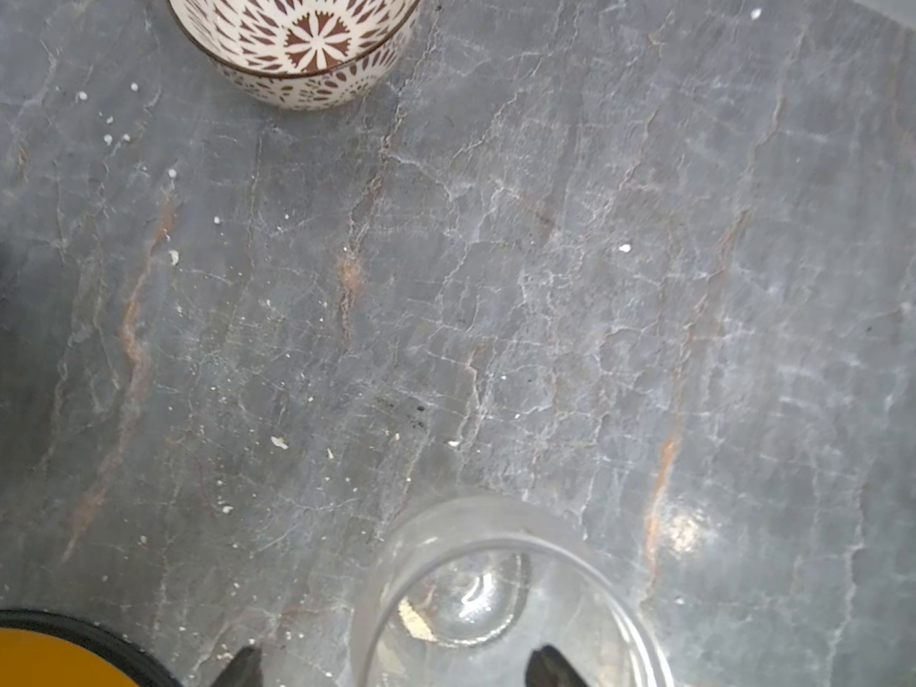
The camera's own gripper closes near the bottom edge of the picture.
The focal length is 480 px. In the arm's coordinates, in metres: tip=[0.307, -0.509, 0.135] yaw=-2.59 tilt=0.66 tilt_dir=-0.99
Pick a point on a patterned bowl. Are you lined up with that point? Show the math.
Patterned bowl: at (301, 24)
Going straight down, the gripper lands at: (402, 565)
Gap right in the picture ≈ -0.050 m
Gap up in the picture ≈ 0.248 m
Picture right, in the arm's axes = (cos(yaw), sin(yaw)) = (cos(-2.59), sin(-2.59)) = (-0.852, -0.524)
Picture up, in the arm's axes = (-sin(yaw), cos(yaw)) = (0.524, -0.852)
Move = gap right * picture right + gap up * picture up = -0.050 * (-0.852, -0.524) + 0.248 * (0.524, -0.852) = (0.173, -0.185) m
Target = tip + move = (0.307, -0.509) + (0.173, -0.185) = (0.480, -0.694) m
Distance to move = sqrt(0.173^2 + (-0.185)^2) = 0.253 m
Lined up (within 0.02 m)? 0.253 >= 0.02, so no
